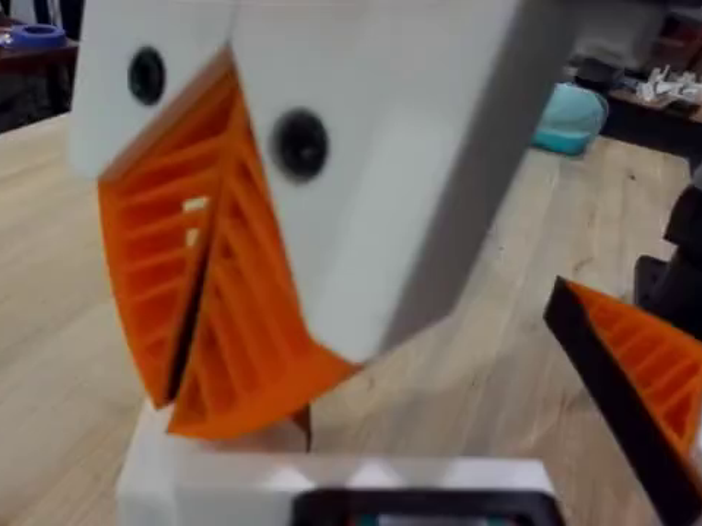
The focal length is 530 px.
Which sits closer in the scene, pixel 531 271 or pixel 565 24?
pixel 565 24

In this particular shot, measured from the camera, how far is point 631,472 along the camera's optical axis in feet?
1.178

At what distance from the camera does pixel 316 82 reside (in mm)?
91

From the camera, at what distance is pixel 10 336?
35.7 centimetres

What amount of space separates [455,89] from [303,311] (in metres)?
0.047

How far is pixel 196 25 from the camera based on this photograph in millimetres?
106

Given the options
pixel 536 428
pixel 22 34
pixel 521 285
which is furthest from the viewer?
pixel 22 34

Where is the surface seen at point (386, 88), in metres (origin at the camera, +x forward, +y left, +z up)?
(0.084, -0.005, 0.027)

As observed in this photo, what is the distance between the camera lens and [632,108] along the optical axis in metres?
1.328

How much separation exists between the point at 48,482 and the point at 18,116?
2692 mm

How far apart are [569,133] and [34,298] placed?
74.6cm

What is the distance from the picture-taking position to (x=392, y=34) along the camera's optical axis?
82mm

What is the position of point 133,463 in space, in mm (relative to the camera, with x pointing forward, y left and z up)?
(105, 44, -41)

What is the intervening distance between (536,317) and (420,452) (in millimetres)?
196

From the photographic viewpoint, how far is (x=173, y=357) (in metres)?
0.142

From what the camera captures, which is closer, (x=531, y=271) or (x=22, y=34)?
(x=531, y=271)

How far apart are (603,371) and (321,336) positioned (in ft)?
0.381

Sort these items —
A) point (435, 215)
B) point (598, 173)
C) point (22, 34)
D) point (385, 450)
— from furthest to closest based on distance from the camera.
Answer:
point (22, 34) > point (598, 173) > point (385, 450) > point (435, 215)

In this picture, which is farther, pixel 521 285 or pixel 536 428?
pixel 521 285

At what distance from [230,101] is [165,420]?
9.0 cm

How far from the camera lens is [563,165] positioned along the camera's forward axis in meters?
0.793

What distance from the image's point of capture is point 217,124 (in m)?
0.121

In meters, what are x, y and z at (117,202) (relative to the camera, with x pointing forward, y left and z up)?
(0.138, 0.063, 0.016)
